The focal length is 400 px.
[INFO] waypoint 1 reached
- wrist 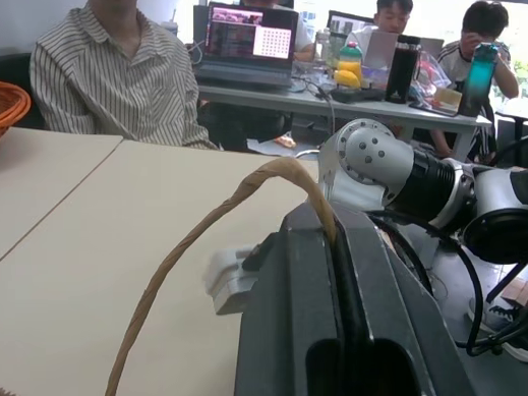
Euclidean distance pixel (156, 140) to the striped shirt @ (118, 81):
6.2 inches
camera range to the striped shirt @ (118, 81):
35.5 inches
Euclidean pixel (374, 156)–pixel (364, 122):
1.4 inches
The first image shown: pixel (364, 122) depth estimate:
13.6 inches
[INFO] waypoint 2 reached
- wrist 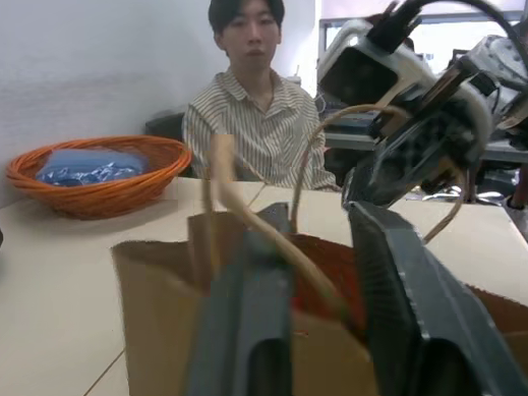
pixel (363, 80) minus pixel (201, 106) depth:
-27.3 inches
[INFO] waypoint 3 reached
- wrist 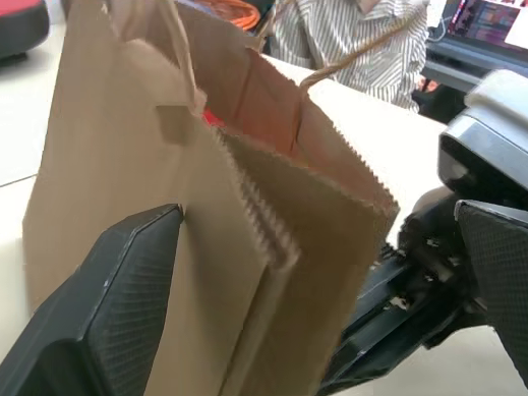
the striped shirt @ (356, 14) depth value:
35.6 inches
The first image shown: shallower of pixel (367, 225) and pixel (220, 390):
pixel (367, 225)
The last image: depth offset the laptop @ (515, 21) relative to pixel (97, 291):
37.5 inches
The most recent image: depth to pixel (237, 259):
3.3 inches
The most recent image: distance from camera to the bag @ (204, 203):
3.7 inches
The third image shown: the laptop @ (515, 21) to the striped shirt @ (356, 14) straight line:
18.2 inches
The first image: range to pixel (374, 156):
13.0 inches
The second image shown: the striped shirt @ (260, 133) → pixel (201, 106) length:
6.2 inches
